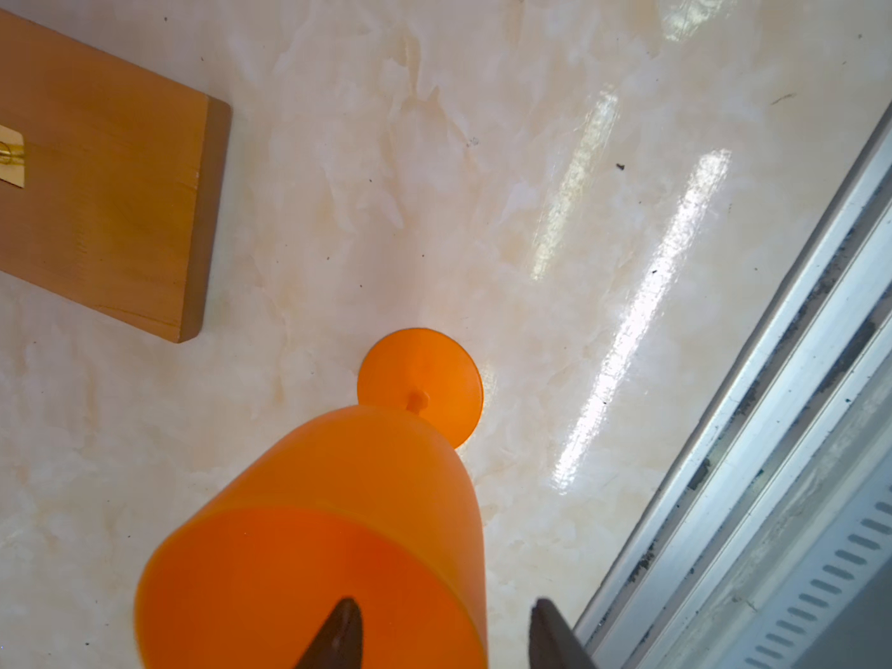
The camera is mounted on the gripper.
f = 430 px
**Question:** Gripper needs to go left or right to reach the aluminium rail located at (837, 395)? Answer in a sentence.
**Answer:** Aligning the TCP with the aluminium rail located at (837, 395) requires a shift to the right.

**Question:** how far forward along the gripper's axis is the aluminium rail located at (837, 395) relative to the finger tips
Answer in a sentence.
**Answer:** The along-axis distance from the fingertips to the aluminium rail located at (837, 395) works out to 131 mm.

